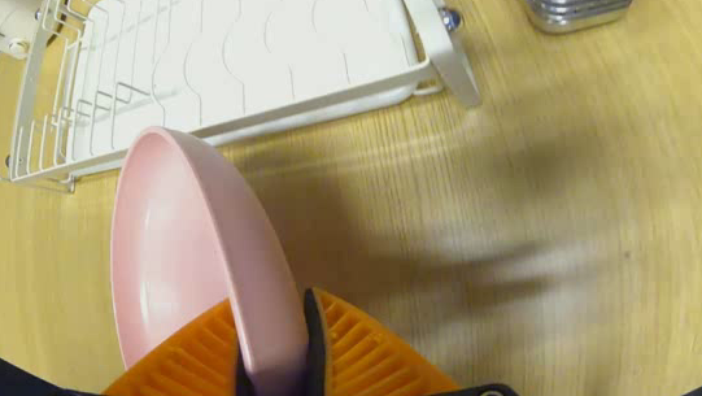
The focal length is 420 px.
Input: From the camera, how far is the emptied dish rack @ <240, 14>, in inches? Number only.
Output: 12
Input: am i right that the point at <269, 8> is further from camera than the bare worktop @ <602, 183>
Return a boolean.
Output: True
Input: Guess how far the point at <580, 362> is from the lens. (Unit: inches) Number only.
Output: 8
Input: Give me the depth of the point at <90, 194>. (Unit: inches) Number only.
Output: 14
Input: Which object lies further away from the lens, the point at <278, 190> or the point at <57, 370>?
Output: point at <57, 370>
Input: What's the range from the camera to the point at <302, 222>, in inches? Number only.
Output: 11
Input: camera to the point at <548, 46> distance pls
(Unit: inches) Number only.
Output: 9
